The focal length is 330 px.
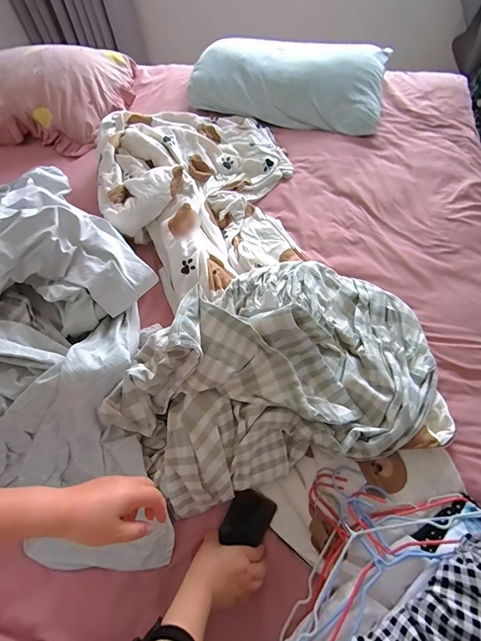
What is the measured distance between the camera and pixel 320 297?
2.411ft

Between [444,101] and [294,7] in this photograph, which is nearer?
[444,101]

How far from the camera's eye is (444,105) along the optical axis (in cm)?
113.7

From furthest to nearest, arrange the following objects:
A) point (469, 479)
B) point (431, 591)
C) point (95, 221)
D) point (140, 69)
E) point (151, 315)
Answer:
point (140, 69) → point (151, 315) → point (95, 221) → point (469, 479) → point (431, 591)

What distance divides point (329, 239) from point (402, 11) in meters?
1.67

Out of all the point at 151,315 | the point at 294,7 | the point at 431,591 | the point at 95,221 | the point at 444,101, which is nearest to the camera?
the point at 431,591

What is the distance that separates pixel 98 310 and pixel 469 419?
78.5 centimetres

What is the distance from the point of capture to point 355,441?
0.60 metres

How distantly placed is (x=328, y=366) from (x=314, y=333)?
84mm

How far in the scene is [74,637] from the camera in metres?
0.55

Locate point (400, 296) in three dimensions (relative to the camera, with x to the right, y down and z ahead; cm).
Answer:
(39.3, -5.8, 82.3)

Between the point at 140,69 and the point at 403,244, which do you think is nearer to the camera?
the point at 403,244

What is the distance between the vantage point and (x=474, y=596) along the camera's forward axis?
43.4 centimetres

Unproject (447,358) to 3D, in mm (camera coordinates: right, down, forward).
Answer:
(458, 84, 741)

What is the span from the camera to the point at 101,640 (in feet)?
1.75

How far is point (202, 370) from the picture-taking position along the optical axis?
1.821 ft

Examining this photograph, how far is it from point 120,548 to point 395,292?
0.80m

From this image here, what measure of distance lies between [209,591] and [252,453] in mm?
196

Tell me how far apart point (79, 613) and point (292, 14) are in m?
2.48

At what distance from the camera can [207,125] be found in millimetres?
1102

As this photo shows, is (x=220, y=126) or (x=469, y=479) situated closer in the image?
(x=469, y=479)

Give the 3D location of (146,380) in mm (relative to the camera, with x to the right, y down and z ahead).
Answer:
(-158, 102, 564)

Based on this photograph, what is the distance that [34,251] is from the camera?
2.196 feet
